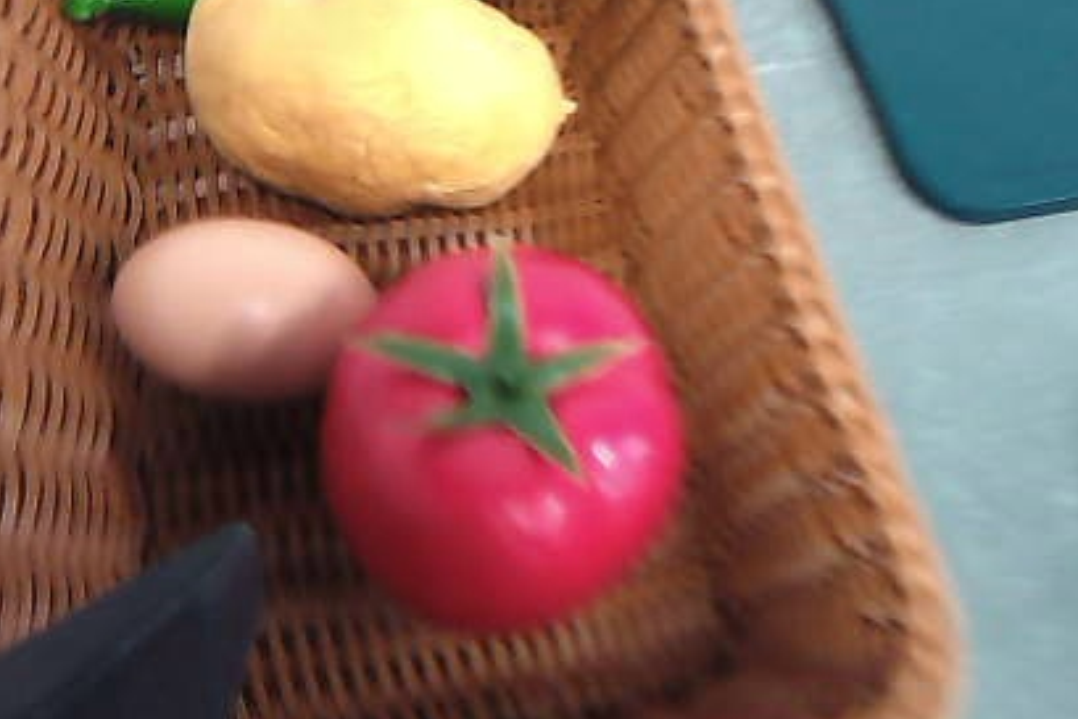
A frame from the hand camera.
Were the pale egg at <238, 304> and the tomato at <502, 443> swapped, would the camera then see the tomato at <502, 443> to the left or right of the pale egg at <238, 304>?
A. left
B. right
A.
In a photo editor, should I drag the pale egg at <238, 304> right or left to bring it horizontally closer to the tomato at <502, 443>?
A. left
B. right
B.
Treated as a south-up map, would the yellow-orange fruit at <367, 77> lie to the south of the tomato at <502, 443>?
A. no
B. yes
B.
